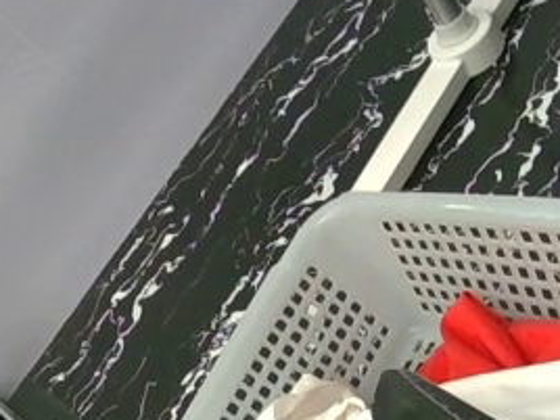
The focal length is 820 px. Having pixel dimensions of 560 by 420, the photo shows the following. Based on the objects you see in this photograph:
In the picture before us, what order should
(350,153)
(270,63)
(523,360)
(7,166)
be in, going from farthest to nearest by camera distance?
(270,63) → (7,166) → (350,153) → (523,360)

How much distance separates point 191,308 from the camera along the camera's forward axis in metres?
0.742

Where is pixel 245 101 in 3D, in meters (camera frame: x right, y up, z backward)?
(-0.041, 0.118, -0.919)

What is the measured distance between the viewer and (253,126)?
2.870ft

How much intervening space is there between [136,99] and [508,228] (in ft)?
1.915

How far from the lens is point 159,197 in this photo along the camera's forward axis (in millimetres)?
897

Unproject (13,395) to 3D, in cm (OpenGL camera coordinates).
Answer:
(-28.2, -19.7, -82.7)

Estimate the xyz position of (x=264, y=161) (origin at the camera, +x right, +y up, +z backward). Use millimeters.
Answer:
(-18, 46, -823)

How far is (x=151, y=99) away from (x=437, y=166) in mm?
409

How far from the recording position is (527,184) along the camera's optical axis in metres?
0.606

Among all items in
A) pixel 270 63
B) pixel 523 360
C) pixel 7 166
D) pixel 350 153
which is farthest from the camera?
pixel 270 63

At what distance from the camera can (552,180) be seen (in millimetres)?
595

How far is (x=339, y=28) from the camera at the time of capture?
898 mm

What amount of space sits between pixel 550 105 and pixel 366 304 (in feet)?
0.712

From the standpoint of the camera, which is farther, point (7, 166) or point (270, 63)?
point (270, 63)

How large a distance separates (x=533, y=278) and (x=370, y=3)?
1.608 feet

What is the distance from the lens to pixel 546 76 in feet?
2.189

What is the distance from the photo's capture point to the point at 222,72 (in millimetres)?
1011

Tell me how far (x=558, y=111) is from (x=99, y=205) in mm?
514

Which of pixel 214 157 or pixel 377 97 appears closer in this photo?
pixel 377 97

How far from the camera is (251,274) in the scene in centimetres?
72.2

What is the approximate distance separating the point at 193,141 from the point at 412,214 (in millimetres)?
510
